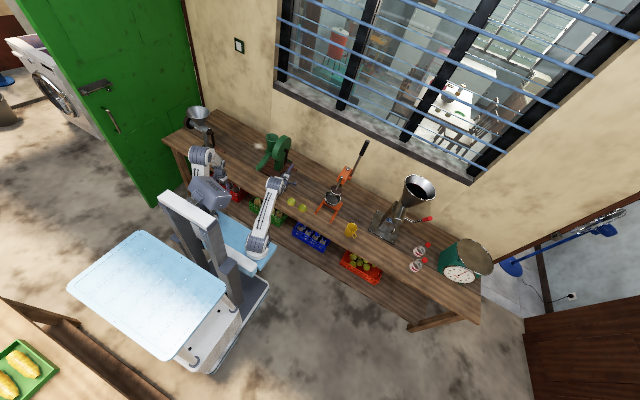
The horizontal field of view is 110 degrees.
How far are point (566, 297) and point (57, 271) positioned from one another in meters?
4.85

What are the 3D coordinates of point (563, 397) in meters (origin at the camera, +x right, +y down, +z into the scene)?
(1.962, 1.592, 1.822)

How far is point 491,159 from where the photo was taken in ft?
4.76

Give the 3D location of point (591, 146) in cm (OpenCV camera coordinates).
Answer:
(137.8, -27.2, 114.8)

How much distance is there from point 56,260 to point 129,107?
4.649 ft

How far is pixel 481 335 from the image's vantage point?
2.25 meters

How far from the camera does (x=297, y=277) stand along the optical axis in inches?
86.50

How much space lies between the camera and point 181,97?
2030mm

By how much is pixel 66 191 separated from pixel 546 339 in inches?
188.86

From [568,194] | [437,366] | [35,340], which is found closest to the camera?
[35,340]

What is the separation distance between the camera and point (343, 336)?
1979 millimetres

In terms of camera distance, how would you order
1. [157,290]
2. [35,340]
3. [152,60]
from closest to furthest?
[157,290]
[35,340]
[152,60]

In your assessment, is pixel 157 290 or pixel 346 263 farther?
pixel 346 263

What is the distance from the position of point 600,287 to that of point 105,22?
4510mm

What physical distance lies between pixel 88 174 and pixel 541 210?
3967mm

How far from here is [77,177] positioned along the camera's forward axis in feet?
7.59

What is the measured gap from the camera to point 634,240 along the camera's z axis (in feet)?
7.10

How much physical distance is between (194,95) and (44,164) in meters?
1.75

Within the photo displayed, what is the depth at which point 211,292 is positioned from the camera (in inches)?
37.09

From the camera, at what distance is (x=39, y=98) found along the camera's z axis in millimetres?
2772

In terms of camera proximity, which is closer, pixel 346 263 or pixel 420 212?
pixel 420 212

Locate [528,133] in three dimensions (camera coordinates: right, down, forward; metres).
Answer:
(1.139, -0.363, 1.236)

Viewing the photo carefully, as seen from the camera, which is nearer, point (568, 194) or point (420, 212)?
point (568, 194)
